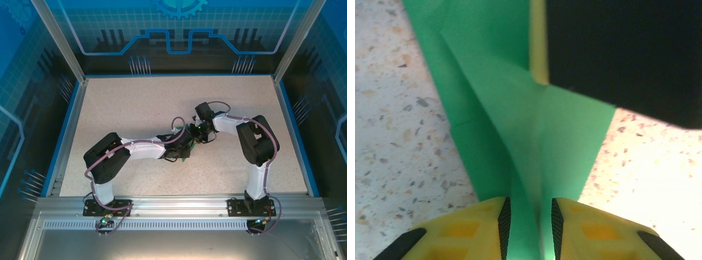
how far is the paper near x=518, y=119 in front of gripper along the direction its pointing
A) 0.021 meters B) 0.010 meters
A) 0.021 meters
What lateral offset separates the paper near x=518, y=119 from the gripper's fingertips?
left: 0.006 meters
